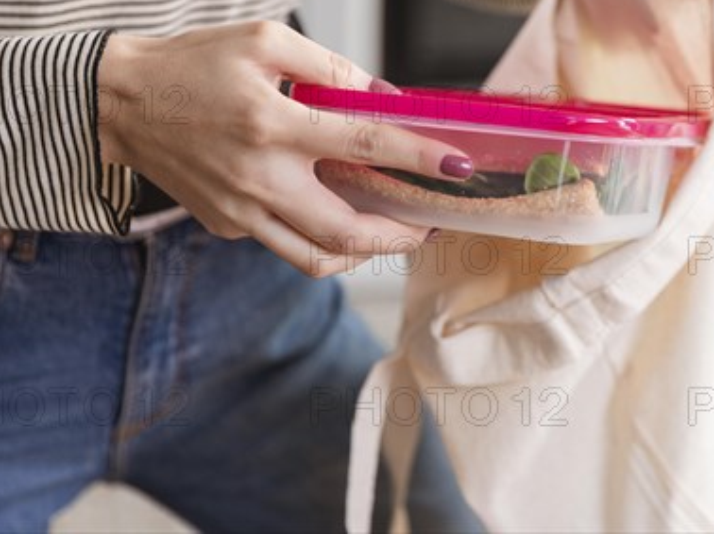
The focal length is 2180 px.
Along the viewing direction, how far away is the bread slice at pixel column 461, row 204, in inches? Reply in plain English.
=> In this image, the depth of the bread slice at pixel column 461, row 204 is roughly 35.1 in.
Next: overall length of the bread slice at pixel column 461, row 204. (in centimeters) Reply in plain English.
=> From one end to the other, the bread slice at pixel column 461, row 204 is roughly 11.7 cm.
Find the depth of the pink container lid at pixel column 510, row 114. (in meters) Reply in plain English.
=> The z-distance from the camera to the pink container lid at pixel column 510, row 114 is 0.875 m.
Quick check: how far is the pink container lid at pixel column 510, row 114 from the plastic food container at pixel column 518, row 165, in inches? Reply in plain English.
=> The actual distance between the pink container lid at pixel column 510, row 114 and the plastic food container at pixel column 518, row 165 is close to 1.0 in.
